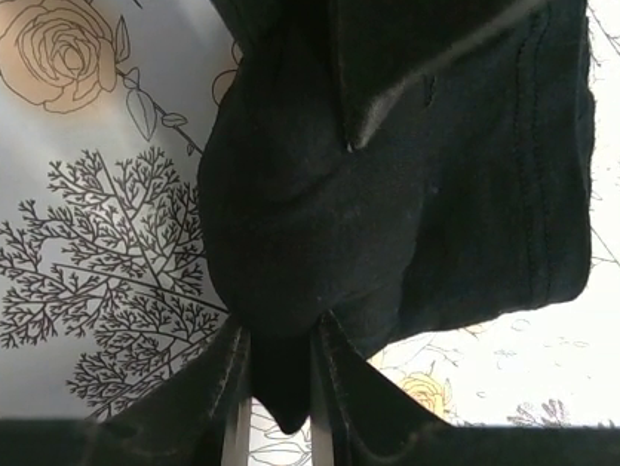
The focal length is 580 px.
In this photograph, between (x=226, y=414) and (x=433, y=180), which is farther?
(x=433, y=180)

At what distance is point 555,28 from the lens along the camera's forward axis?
0.152 metres

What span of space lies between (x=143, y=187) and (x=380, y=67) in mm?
82

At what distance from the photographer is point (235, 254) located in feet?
0.382

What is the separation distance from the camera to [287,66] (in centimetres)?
10.2

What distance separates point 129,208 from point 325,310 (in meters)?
0.055

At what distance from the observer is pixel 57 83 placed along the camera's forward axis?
5.07 inches

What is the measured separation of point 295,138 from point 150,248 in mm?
59

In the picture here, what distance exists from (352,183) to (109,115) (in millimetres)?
63

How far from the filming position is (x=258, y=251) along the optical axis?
4.49 inches

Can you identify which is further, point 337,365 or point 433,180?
point 433,180

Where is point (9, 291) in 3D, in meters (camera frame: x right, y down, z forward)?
(-0.070, 0.014, 0.133)

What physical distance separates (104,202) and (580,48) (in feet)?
0.417

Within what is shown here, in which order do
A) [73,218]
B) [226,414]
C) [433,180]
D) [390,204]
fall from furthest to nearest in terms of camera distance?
[433,180] → [73,218] → [390,204] → [226,414]

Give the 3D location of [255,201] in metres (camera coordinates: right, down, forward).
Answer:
(-0.010, -0.006, 0.110)

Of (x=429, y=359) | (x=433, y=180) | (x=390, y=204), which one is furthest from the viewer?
(x=429, y=359)

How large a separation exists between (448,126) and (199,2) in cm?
6.9

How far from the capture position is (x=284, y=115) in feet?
0.334

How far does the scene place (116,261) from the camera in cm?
14.1

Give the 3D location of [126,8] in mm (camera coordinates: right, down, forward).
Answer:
(-42, -51, 132)

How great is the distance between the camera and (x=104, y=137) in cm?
13.5

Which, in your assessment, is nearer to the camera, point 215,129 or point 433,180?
point 215,129

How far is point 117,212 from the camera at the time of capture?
139mm
